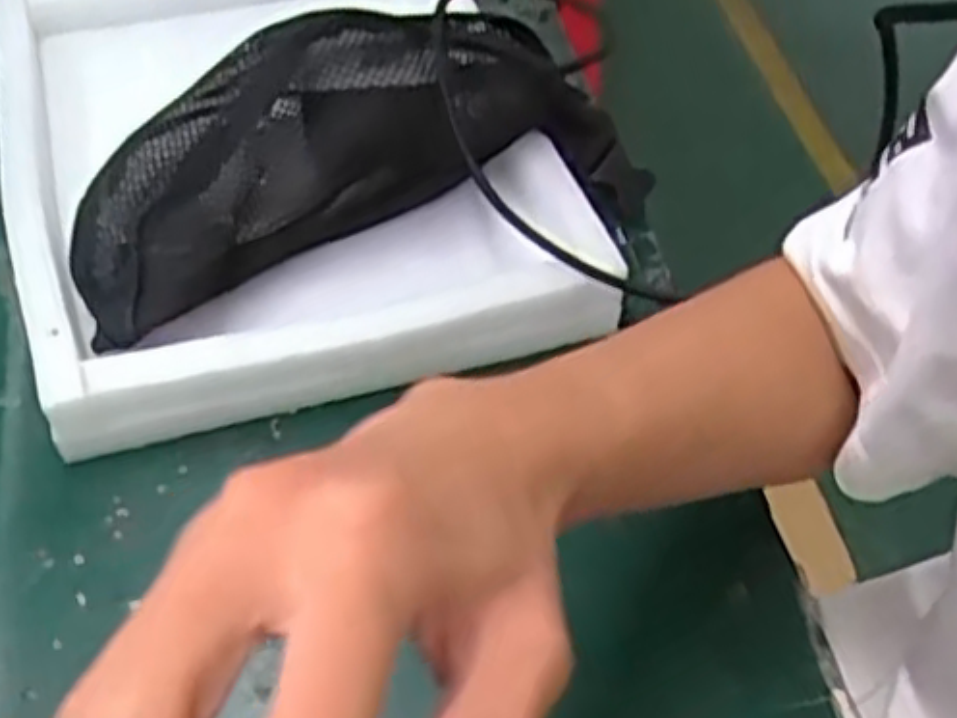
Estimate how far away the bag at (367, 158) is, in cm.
56.5
